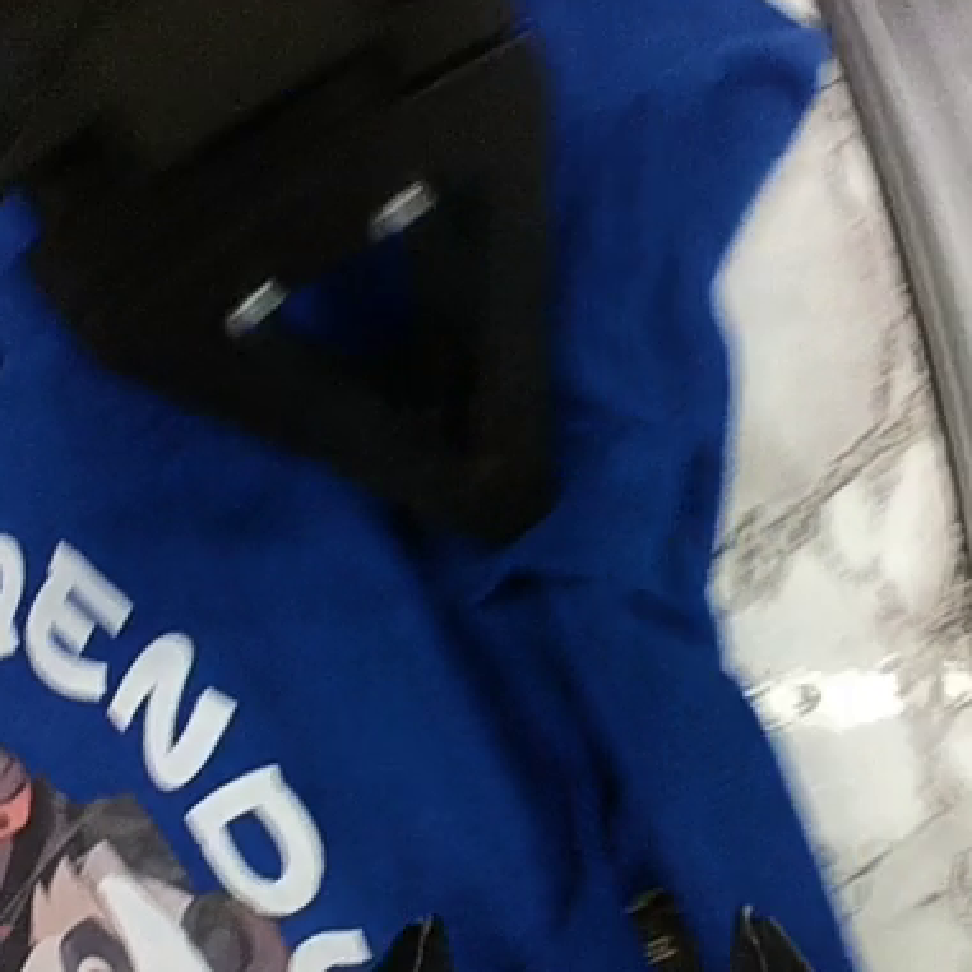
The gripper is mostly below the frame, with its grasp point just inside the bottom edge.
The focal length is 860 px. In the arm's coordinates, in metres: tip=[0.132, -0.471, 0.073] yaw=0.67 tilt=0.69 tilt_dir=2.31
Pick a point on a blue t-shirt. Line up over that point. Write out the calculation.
Blue t-shirt: at (519, 730)
Where the gripper would land: (609, 885)
Gap right in the image ≈ -0.017 m
Gap up in the image ≈ 0.029 m
Image right, in the arm's axes = (cos(yaw), sin(yaw)) = (cos(0.67), sin(0.67)) = (0.784, 0.621)
Image up, in the arm's axes = (-sin(yaw), cos(yaw)) = (-0.621, 0.784)
Move = gap right × image right + gap up × image up = -0.017 × (0.784, 0.621) + 0.029 × (-0.621, 0.784) = (-0.031, 0.012) m
New position = tip + move = (0.132, -0.471) + (-0.031, 0.012) = (0.101, -0.459) m
Length of the move = √((-0.031)² + 0.012²) = 0.033 m
Lined up already (within 0.02 m)? 0.033 ≥ 0.02, so no
